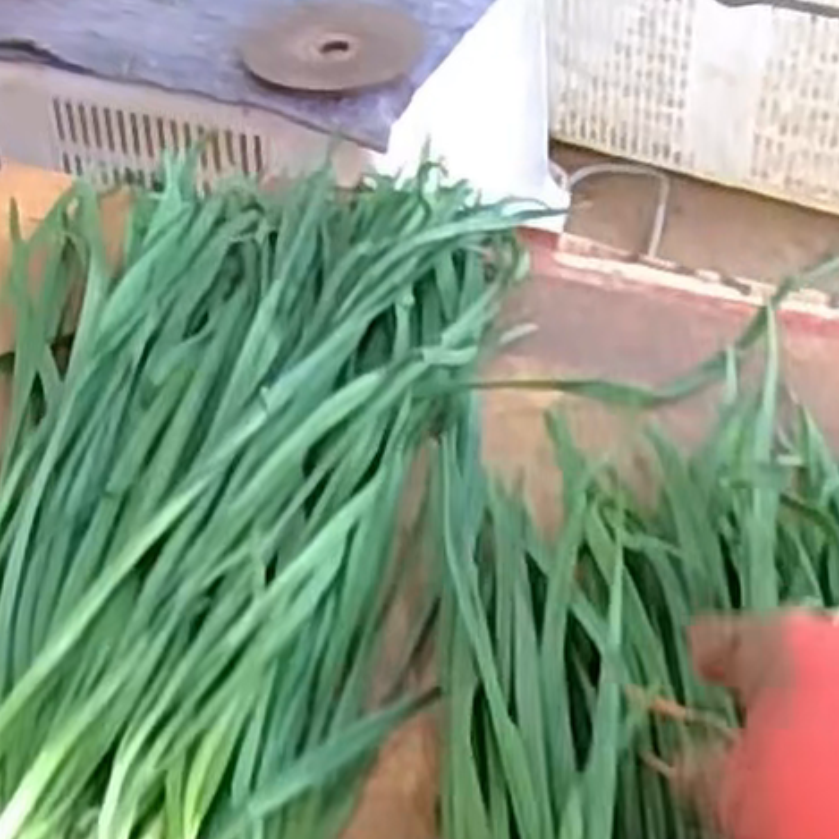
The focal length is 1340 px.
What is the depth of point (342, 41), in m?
0.917
